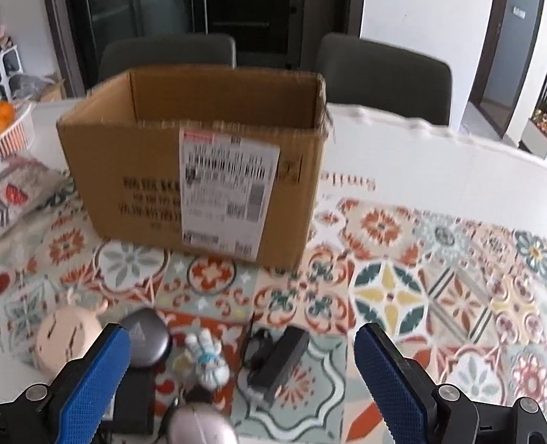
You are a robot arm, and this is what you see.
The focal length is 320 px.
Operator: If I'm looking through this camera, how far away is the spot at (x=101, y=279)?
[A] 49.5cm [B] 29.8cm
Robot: B
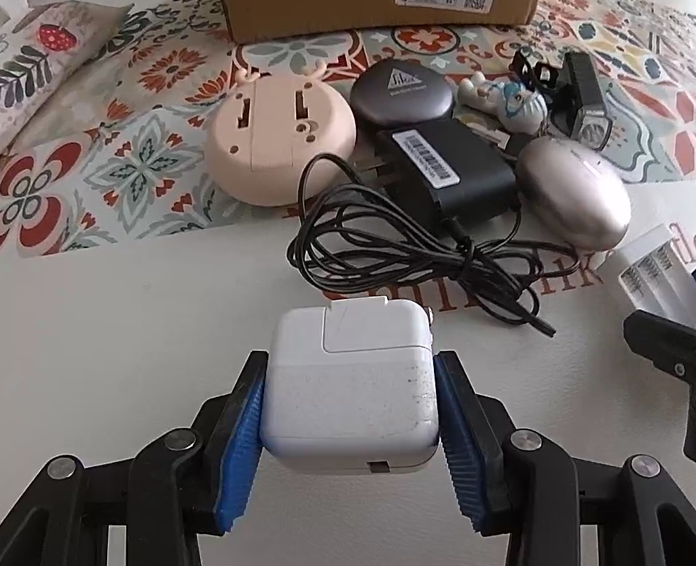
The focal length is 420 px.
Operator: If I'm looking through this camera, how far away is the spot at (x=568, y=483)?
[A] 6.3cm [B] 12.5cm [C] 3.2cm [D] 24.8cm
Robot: A
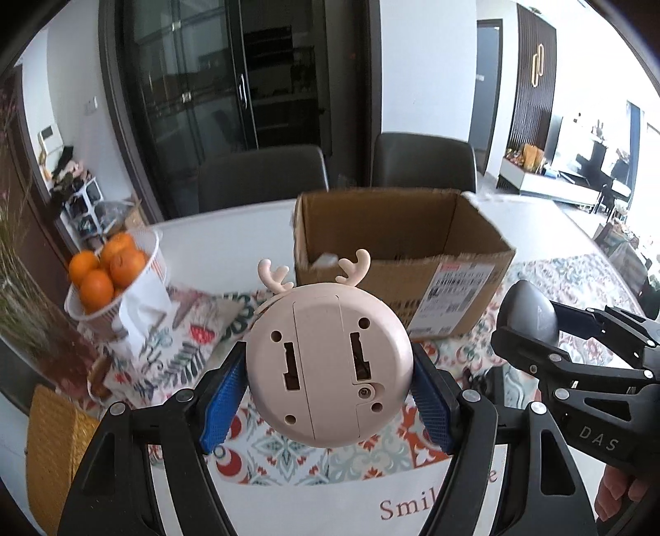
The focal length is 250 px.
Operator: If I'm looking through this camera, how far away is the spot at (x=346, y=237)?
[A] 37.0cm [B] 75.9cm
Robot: A
